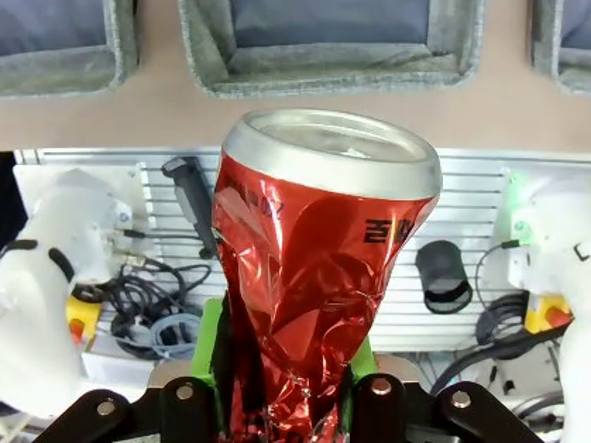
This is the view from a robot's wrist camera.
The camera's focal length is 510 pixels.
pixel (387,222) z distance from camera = 0.100 metres.
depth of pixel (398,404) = 0.107 metres.
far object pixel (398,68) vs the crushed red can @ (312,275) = Pixel (398,68).
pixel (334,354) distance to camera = 0.112 metres.
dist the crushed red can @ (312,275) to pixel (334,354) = 0.022 metres.
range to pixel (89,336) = 0.946 metres.
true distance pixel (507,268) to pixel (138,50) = 0.690 metres.
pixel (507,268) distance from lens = 0.850 metres.
